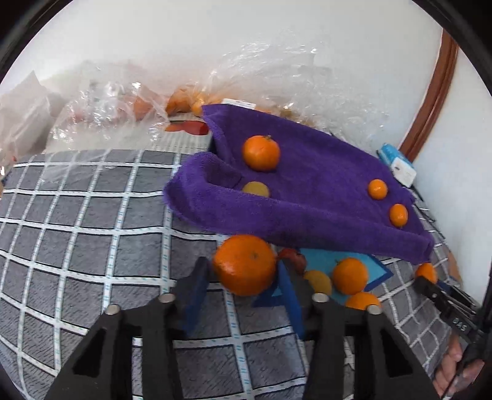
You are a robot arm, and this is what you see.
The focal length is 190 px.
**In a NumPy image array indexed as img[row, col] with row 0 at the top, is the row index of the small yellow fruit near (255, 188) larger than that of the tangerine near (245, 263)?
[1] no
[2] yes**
[1]

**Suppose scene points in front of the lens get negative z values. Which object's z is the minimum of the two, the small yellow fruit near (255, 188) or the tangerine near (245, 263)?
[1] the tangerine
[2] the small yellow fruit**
[2]

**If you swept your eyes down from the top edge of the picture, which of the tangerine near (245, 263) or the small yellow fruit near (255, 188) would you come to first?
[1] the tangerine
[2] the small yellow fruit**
[2]

